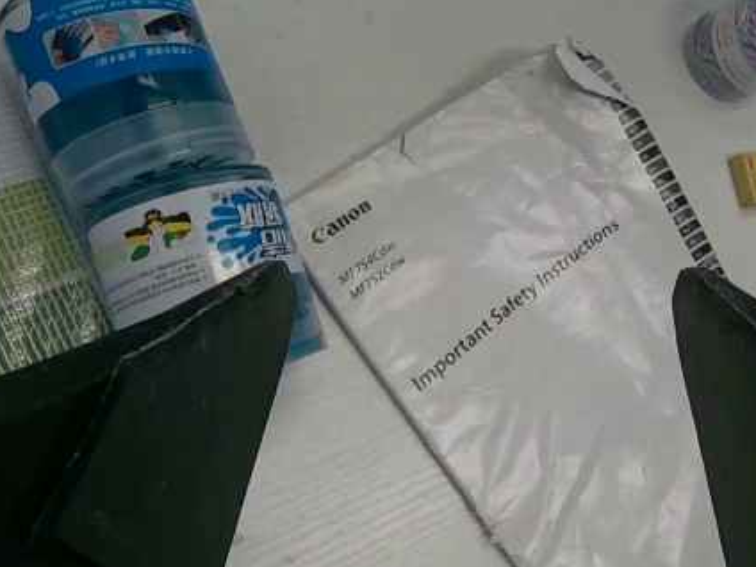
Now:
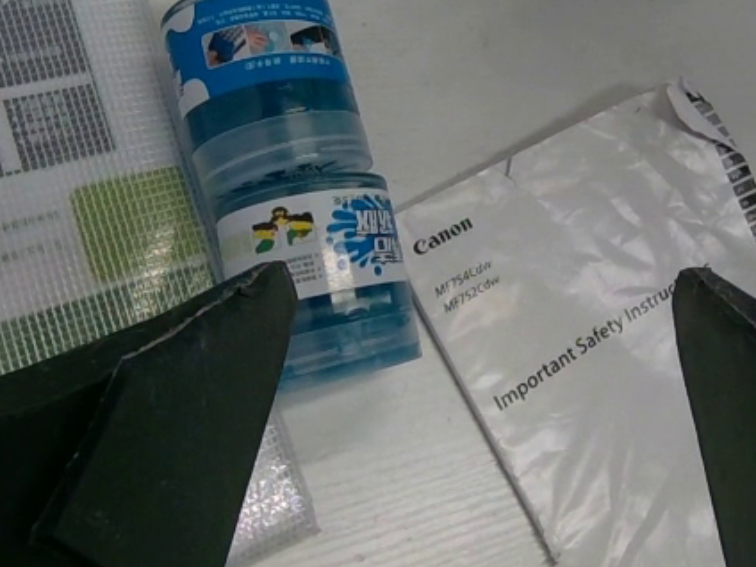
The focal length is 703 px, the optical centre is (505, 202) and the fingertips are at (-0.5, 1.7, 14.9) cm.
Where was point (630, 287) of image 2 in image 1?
[540, 253]
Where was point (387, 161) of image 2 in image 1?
[274, 150]
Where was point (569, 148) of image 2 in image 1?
[464, 119]
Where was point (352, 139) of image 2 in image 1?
[227, 131]
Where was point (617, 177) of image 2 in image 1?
[516, 143]
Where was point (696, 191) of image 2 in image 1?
[596, 150]
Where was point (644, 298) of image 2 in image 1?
[555, 262]
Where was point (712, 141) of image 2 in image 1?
[606, 98]
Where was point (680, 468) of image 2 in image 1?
[607, 423]
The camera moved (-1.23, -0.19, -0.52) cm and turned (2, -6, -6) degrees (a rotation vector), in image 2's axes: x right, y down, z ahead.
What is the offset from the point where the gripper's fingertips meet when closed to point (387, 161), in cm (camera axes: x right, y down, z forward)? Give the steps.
In image 1: (274, 150)
Lens distortion: small, but the parallax is too slight for a reliable depth
Depth by eye ≈ 32.1 cm
Right of the camera = (x − centre x) × depth ÷ focal length = (387 − 505) × 32.1 ÷ 703 = -5.4 cm
Down from the camera = (y − centre y) × depth ÷ focal length = (161 − 202) × 32.1 ÷ 703 = -1.9 cm
Offset = (right, down, depth) − fingertips = (-5.4, -1.9, 32.1) − (-0.5, 1.7, 14.9) = (-4.9, -3.6, 17.2) cm
Between the fingers? no
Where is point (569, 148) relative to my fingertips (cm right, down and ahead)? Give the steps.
In image 1: (464, 119)
Lens distortion: small
Without the rotation = (464, 119) rotated by (-2, 6, 6) degrees = (545, 144)
Disparity in x = 545 − 569 = -24 px
Pixels from centre = 545 − 505 = 40 px
Depth = (focal length × move right − pixels from centre × move ahead) ÷ disparity = (703 × (-1.23) − 40 × (-0.52)) ÷ (-24) = (-864.69 − (-20.8)) ÷ (-24) = -843.89 ÷ (-24) = 35.2 cm
Right of the camera = (x − centre x) × depth ÷ focal length = (569 − 505) × 35.2 ÷ 703 = 3.2 cm
Down from the camera = (y − centre y) × depth ÷ focal length = (148 − 202) × 35.2 ÷ 703 = -2.7 cm
Offset = (right, down, depth) − fingertips = (3.2, -2.7, 35.2) − (-0.5, 1.7, 14.9) = (3.7, -4.4, 20.3) cm
Between the fingers? no
